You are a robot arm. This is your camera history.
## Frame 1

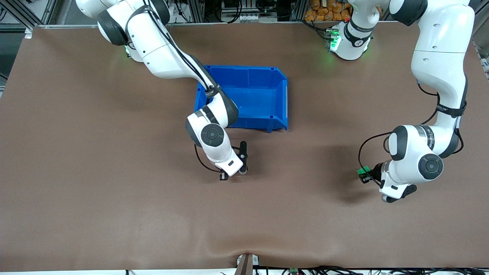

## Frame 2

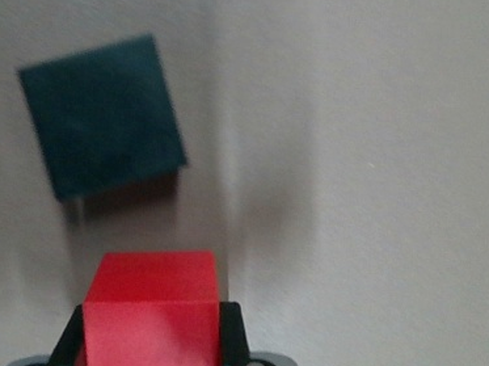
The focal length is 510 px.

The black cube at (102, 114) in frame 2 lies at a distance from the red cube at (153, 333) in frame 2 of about 0.058 metres.
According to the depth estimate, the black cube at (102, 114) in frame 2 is 0.114 metres from the camera.
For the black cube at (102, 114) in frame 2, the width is 0.031 metres.
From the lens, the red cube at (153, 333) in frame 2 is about 0.130 metres away.
